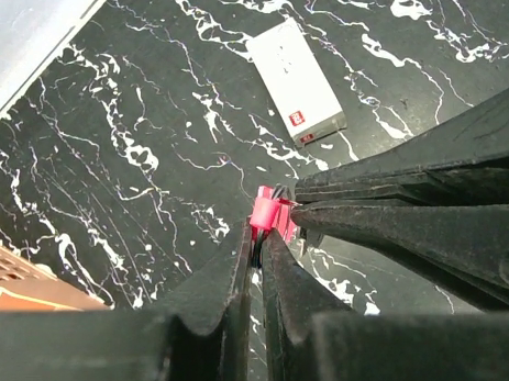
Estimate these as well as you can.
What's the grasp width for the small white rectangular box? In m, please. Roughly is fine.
roughly 0.05 m
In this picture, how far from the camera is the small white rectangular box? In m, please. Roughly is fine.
roughly 0.40 m
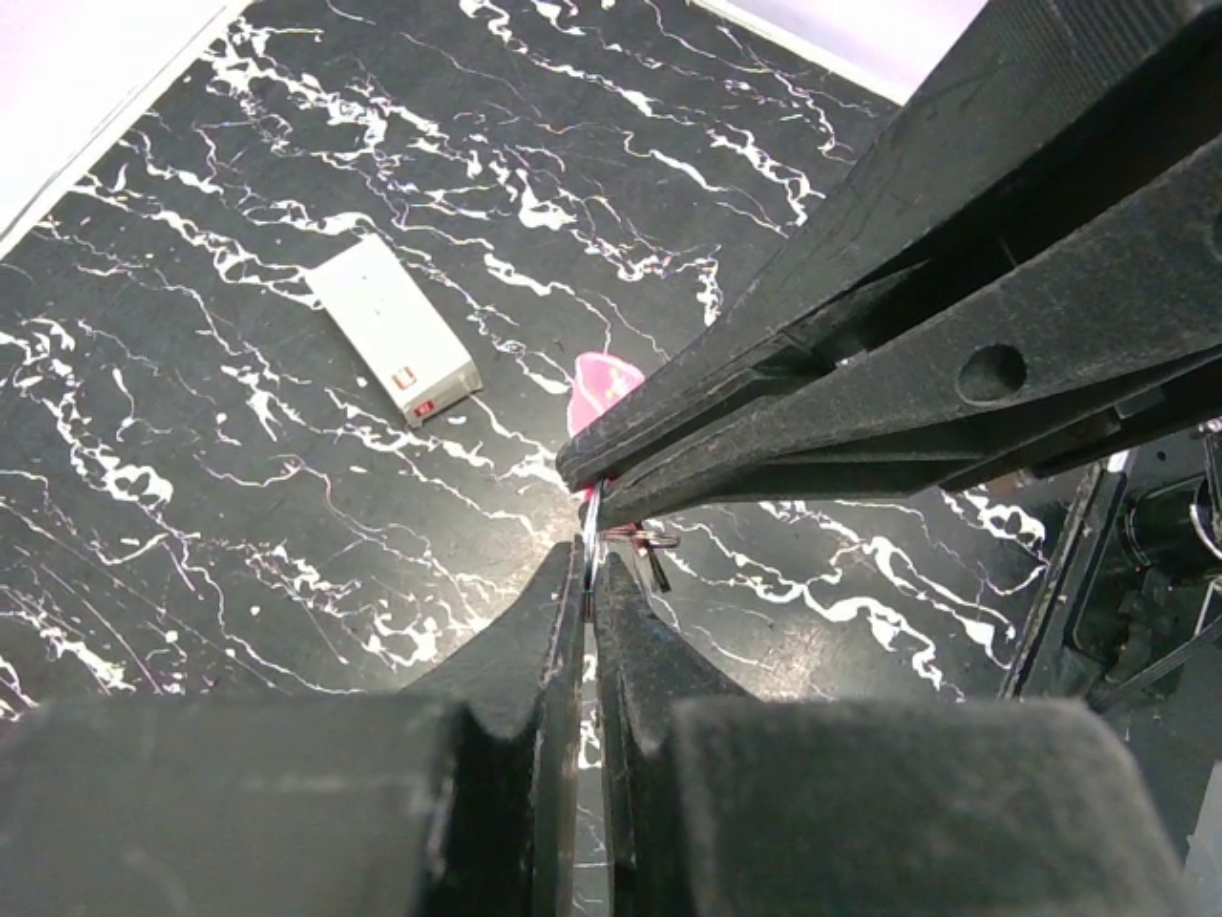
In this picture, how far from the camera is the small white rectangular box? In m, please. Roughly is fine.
roughly 0.45 m
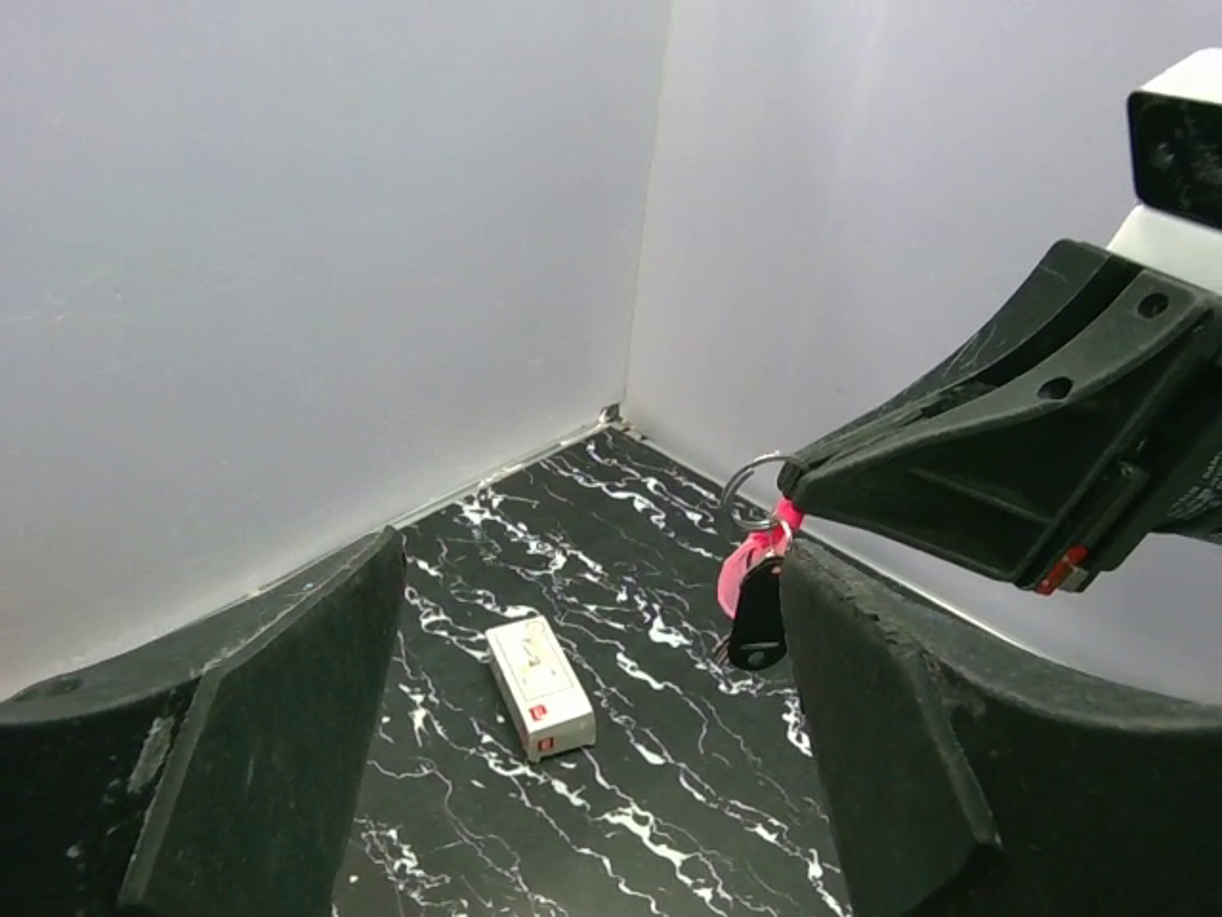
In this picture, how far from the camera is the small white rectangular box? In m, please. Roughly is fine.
roughly 0.59 m
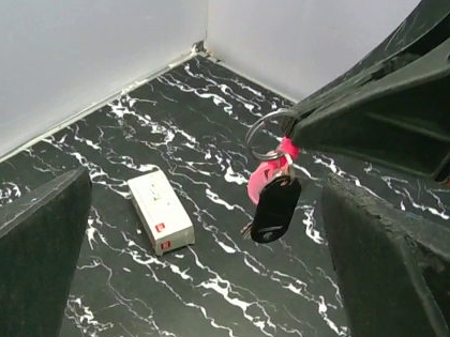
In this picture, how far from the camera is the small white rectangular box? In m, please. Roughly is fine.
roughly 0.54 m
